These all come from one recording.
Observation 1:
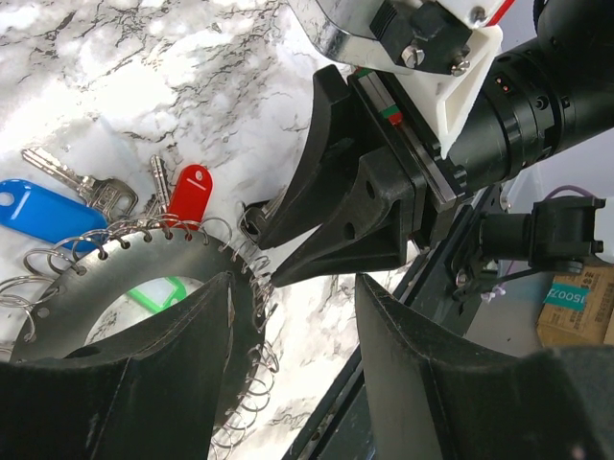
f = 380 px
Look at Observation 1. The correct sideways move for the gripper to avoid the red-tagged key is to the right.
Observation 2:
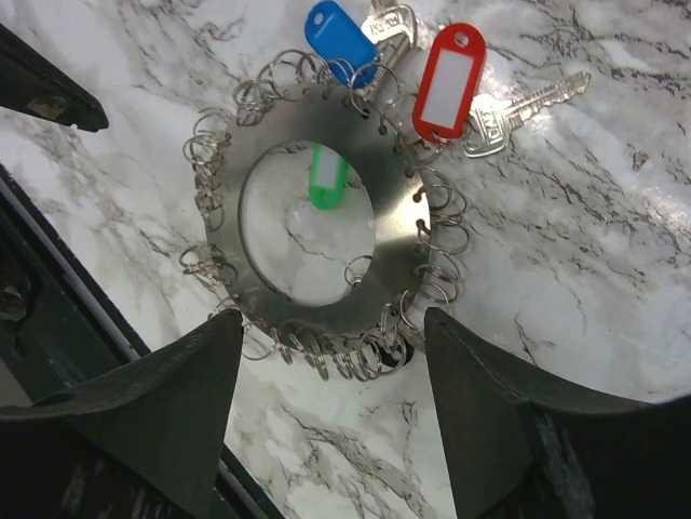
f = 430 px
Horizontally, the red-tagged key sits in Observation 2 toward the right.
